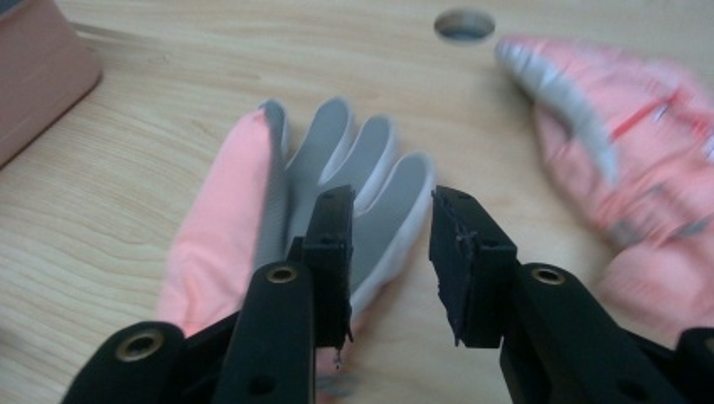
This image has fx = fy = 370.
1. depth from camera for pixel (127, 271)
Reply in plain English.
It's about 20.5 centimetres away.
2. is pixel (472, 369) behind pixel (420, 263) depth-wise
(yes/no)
No
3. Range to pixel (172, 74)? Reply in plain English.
Close to 30.4 centimetres.
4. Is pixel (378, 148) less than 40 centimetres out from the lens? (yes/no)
Yes
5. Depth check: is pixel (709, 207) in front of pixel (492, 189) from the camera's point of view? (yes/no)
Yes
